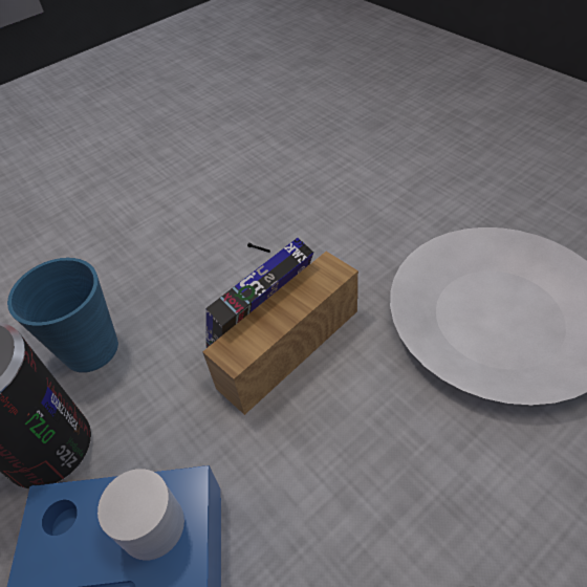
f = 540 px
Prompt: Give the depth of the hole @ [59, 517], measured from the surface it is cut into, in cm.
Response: 1.6 centimetres

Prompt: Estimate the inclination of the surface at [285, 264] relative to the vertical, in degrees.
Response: 72°

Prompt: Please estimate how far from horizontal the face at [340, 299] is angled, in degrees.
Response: 90°

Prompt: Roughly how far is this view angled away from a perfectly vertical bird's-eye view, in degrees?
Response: 40°

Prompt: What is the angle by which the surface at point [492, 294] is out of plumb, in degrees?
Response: 90°

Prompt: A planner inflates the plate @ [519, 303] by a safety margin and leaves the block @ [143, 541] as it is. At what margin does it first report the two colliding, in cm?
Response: 17.4 centimetres

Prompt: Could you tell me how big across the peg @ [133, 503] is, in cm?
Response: 3.9 centimetres

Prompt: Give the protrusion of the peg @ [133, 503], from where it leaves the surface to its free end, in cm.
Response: 3.9 centimetres

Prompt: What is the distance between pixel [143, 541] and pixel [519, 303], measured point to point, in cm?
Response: 34.9 centimetres

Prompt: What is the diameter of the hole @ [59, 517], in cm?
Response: 2.2 centimetres

